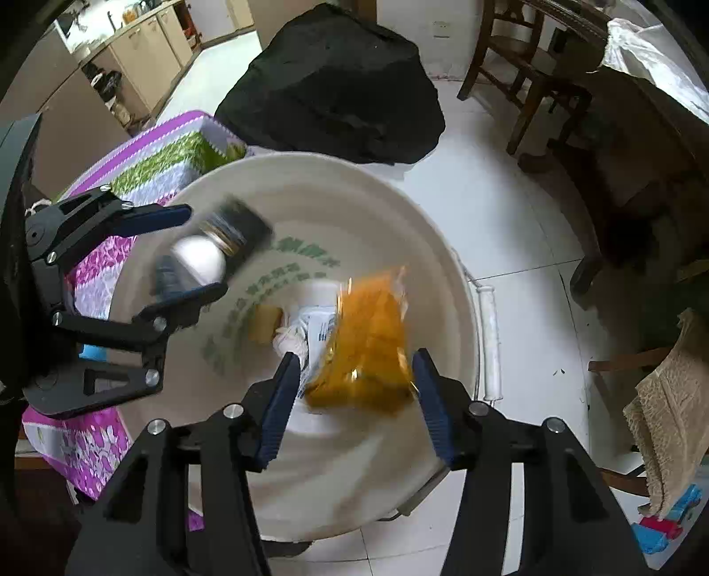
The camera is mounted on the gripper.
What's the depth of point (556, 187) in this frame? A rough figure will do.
0.83 metres
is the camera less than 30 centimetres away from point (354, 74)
Nope
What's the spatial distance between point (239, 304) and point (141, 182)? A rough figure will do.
0.23 metres
